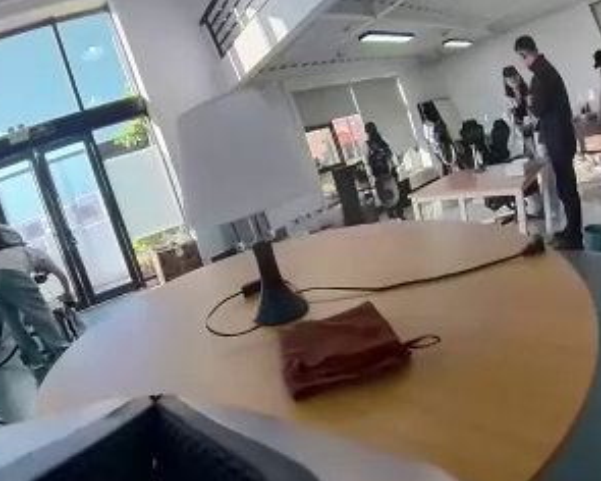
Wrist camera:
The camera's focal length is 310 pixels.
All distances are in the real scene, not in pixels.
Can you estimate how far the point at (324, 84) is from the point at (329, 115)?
approx. 0.51 m

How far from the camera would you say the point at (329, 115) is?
approx. 5.38 m

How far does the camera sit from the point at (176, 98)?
approx. 3.79 m

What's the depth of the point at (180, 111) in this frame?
approx. 3.82 m

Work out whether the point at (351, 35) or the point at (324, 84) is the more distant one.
the point at (324, 84)

